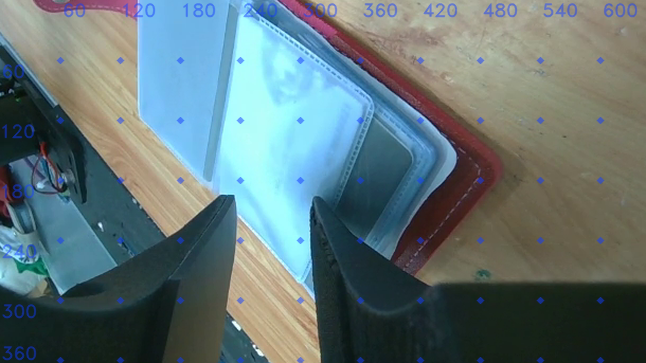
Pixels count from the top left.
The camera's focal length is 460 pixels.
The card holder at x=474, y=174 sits 6.5 cm from the gripper's fingertips.
